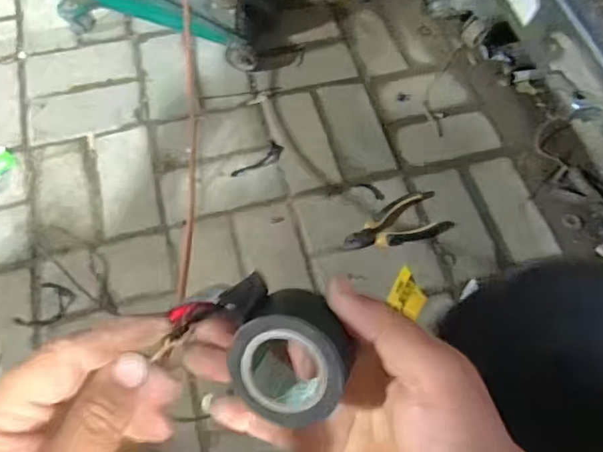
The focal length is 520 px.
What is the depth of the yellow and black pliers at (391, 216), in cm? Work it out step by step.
Opposite edges: (343, 243), (454, 222)
True span parallel to the image plane ≈ 17.5 cm
Span in pixels = √((454 - 343)² + (243 - 222)²) = 113 px
Distance from the camera = focal length · true span / span in pixels = 520 · 17.5 / 113 = 80.5 cm
